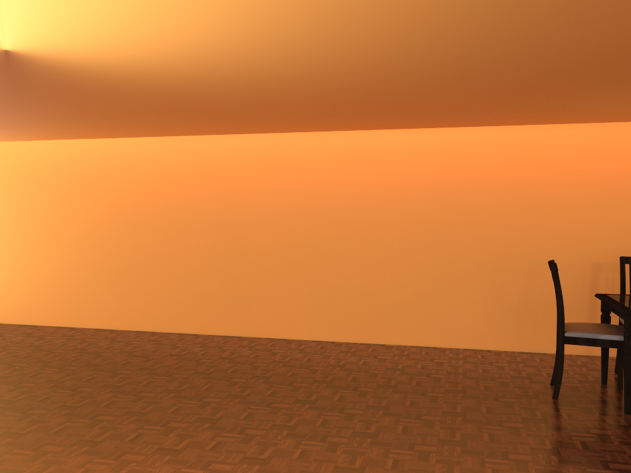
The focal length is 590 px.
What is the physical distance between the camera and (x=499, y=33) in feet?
6.75

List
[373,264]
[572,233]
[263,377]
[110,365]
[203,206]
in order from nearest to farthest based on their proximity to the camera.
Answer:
[263,377] → [110,365] → [572,233] → [373,264] → [203,206]

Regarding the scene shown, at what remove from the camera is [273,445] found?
2.79 meters

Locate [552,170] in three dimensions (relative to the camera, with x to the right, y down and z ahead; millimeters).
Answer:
(1826, -510, 4563)

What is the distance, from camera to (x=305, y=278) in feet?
16.7

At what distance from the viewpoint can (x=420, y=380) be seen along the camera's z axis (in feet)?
12.7

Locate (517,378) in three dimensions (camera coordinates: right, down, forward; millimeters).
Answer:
(1334, 940, 3911)

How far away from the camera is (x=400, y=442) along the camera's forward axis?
282 centimetres

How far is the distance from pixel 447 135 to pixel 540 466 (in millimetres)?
2839

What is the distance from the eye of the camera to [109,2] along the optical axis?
5.82 ft

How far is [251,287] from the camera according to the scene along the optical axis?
5.21 m

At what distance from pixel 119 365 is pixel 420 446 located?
241cm

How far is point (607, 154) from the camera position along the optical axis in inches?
176

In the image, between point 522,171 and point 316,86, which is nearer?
point 316,86

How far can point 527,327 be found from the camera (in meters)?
4.65

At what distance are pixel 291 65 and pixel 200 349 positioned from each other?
2.89 meters

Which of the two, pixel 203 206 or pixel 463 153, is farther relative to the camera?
pixel 203 206

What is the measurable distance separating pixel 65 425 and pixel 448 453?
1.92 metres

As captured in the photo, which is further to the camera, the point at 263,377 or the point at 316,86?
the point at 263,377

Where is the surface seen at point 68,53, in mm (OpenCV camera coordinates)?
(-966, -717, 2342)

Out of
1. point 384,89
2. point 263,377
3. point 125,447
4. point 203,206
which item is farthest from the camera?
point 203,206

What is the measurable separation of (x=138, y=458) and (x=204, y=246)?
2816 millimetres

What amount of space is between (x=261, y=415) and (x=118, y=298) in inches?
111
